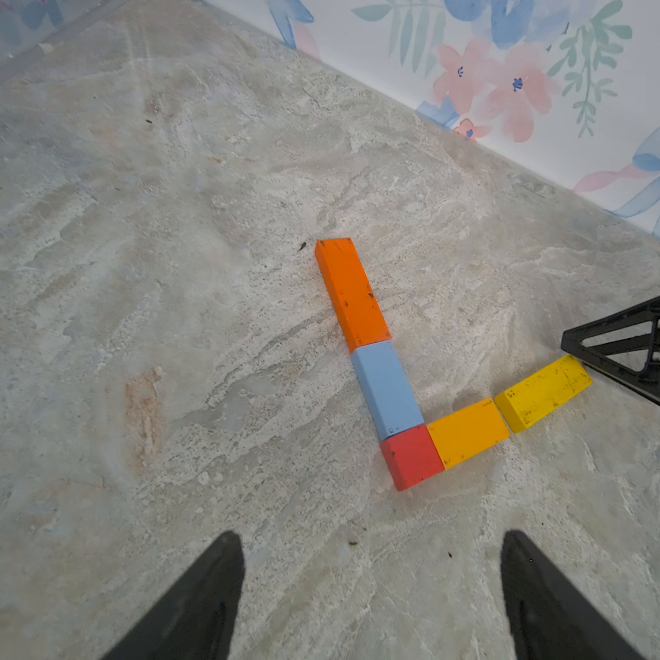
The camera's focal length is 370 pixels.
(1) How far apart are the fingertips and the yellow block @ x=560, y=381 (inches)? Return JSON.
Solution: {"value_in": 10.0}
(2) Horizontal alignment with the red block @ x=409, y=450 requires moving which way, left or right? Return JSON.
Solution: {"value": "right"}
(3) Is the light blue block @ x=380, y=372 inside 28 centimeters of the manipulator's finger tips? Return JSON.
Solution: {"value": true}
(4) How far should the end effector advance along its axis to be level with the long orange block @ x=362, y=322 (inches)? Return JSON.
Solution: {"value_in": 7.0}
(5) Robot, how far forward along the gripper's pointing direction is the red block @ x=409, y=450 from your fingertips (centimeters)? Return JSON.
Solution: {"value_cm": 11.5}
